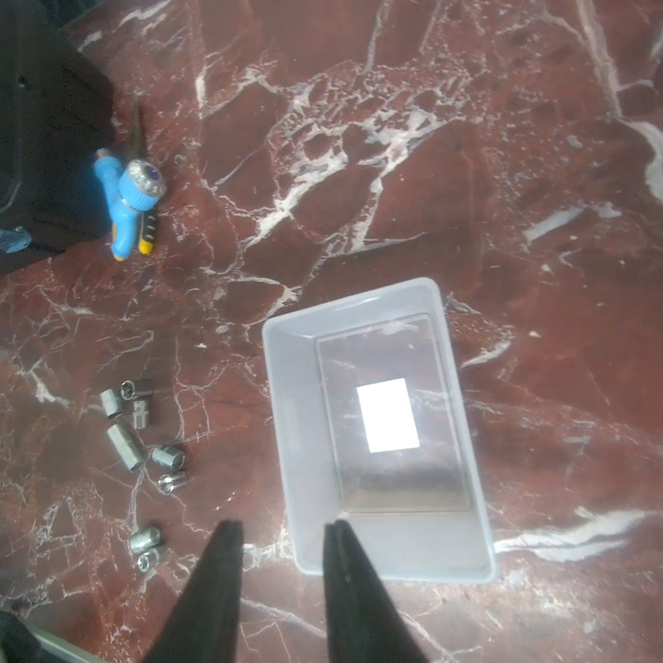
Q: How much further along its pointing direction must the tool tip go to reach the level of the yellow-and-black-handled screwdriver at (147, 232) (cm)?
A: 32.1
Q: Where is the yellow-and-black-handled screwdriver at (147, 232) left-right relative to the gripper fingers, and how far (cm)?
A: 13.9 to the left
